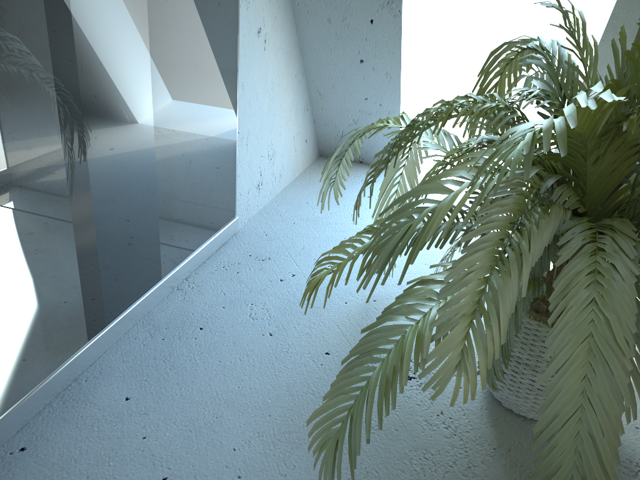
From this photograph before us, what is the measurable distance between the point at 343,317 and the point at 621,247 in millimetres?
843

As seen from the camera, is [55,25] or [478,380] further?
[478,380]

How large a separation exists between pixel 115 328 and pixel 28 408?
29 centimetres

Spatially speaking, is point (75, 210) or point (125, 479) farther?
point (75, 210)

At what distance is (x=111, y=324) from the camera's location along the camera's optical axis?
1368mm

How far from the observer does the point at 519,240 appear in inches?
34.4

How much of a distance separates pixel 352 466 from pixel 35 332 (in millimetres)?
696

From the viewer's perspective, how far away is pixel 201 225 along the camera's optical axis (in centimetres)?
174

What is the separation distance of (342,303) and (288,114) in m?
0.98

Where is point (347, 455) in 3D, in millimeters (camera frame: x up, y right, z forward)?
(-443, 57, 1138)

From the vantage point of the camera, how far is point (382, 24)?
2.04 m

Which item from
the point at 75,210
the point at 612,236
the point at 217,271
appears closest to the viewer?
the point at 612,236

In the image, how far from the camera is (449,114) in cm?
102

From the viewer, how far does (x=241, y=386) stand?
51.0 inches

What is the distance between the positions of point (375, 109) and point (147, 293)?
54.7 inches

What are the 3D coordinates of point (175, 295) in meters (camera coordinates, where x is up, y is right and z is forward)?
(-0.16, -0.42, 1.61)

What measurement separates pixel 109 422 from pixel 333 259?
58 centimetres

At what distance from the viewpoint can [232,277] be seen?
68.1 inches

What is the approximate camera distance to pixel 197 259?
174 centimetres

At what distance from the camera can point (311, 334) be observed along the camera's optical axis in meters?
1.50

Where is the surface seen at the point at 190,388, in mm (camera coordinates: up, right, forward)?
(-342, -297, 1276)

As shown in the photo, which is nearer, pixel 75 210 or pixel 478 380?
pixel 75 210

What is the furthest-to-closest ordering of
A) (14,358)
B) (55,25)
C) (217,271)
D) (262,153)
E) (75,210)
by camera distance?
(262,153), (217,271), (75,210), (14,358), (55,25)
